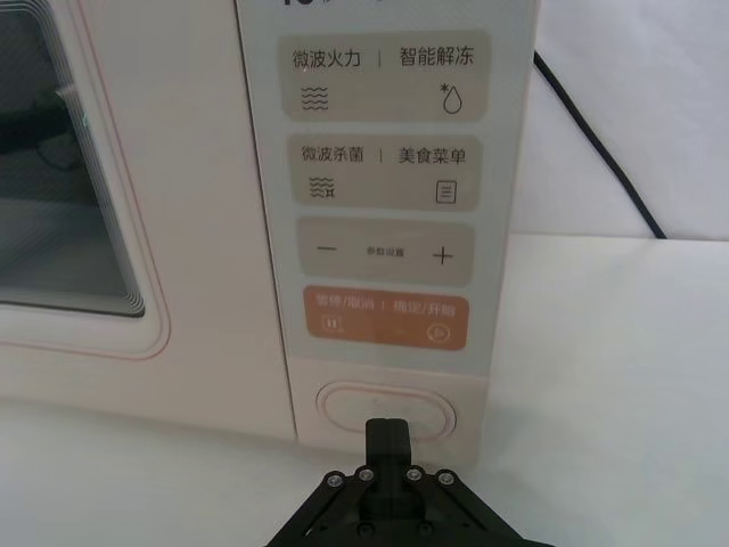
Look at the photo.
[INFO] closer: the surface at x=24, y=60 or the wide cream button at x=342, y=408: the surface at x=24, y=60
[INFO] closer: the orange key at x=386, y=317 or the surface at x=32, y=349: the orange key at x=386, y=317
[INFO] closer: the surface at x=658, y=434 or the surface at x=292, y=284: the surface at x=292, y=284
